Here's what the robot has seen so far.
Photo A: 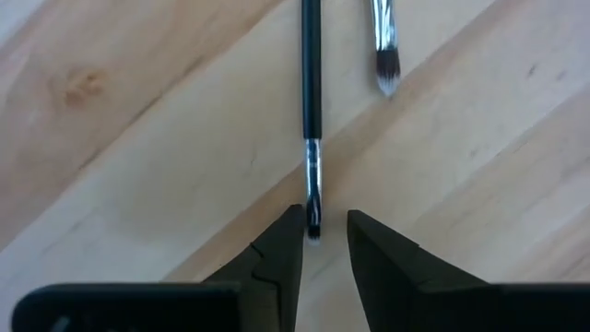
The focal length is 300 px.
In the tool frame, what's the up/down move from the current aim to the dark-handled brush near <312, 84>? 4.9 centimetres up
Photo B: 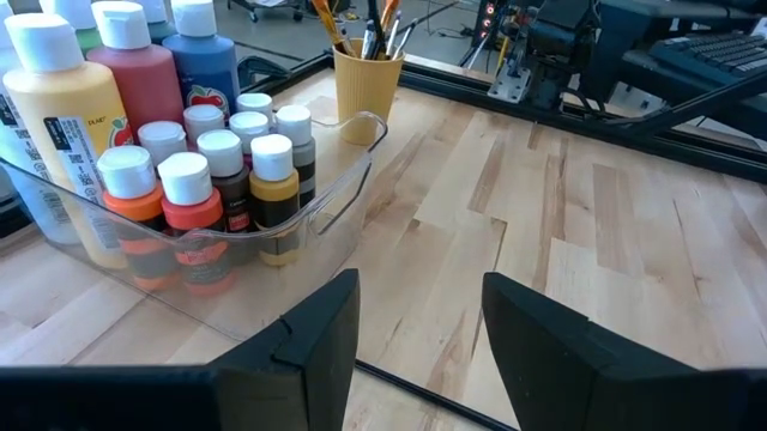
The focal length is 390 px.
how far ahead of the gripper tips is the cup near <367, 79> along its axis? approximately 35.4 centimetres
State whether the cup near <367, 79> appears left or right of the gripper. left
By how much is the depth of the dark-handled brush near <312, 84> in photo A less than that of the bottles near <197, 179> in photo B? 13.6 centimetres
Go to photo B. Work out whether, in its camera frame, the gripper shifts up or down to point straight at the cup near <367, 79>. up
